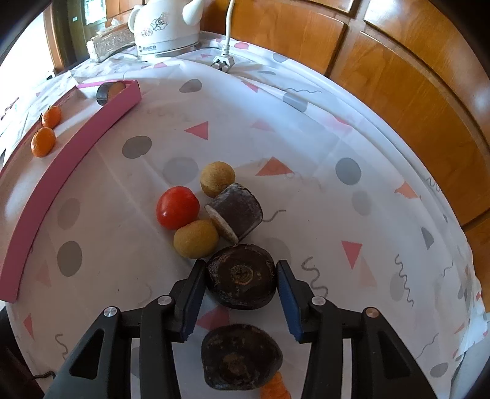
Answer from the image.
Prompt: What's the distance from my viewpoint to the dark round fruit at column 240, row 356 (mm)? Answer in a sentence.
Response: The dark round fruit at column 240, row 356 sits 82 mm from the camera.

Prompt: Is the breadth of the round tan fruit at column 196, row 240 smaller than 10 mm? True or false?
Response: false

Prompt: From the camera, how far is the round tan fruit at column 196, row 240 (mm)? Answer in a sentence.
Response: In this image, the depth of the round tan fruit at column 196, row 240 is roughly 109 mm.

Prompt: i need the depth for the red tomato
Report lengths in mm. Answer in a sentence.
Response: From where the picture was taken, the red tomato is about 117 mm away.

